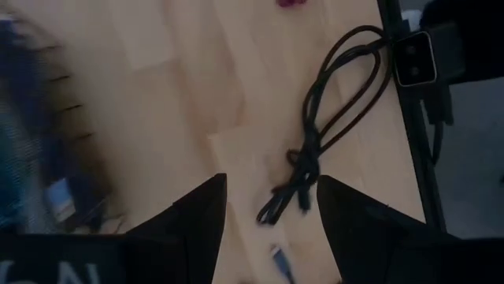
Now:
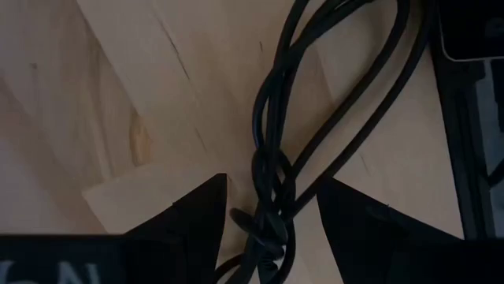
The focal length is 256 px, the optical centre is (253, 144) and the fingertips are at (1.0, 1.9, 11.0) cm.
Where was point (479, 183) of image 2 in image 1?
[427, 164]
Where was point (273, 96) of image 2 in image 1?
[314, 94]
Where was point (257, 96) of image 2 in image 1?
[307, 94]
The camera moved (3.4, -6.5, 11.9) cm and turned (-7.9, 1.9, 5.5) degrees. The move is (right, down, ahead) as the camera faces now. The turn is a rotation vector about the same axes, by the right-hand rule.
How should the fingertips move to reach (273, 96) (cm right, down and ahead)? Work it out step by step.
Match in image 1: (314, 94)
Lens distortion: small
With the camera's turn undone = (314, 94) rotated by (7.9, -1.9, -5.5) degrees = (300, 51)
Shift in y = 51 - 96 = -45 px
Pixels from centre = 51 - 144 = -93 px
Depth = (focal length * move down - pixels from centre * move ahead) / shift = (256 * (-6.5) - (-93) * 11.9) / (-45) = (-1664 - (-1106.7)) / (-45) = -557.3 / (-45) = 12.4 cm
Right of the camera = (x - centre x) * depth / focal length = (273 - 253) * 12.4 / 256 = 1.0 cm
Down from the camera = (y - centre y) * depth / focal length = (96 - 144) * 12.4 / 256 = -2.3 cm
Offset = (right, down, depth) - fingertips = (1.0, -2.3, 12.4) - (1.0, 1.9, 11.0) = (0.0, -4.2, 1.4) cm
Would closing now pinch that exact spot? no
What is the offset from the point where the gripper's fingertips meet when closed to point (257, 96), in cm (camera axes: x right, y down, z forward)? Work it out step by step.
Match in image 1: (307, 94)
Lens distortion: small
With the camera's turn undone = (307, 94) rotated by (7.9, -1.9, -5.5) degrees = (293, 52)
Shift in y = 52 - 96 = -44 px
Pixels from centre = 52 - 144 = -92 px
Depth = (focal length * move down - pixels from centre * move ahead) / shift = (256 * (-6.5) - (-92) * 11.9) / (-44) = (-1664 - (-1094.8)) / (-44) = -569.2 / (-44) = 12.9 cm
Right of the camera = (x - centre x) * depth / focal length = (257 - 253) * 12.9 / 256 = 0.2 cm
Down from the camera = (y - centre y) * depth / focal length = (96 - 144) * 12.9 / 256 = -2.4 cm
Offset = (right, down, depth) - fingertips = (0.2, -2.4, 12.9) - (1.0, 1.9, 11.0) = (-0.8, -4.3, 1.9) cm
Would closing now pinch that exact spot? no
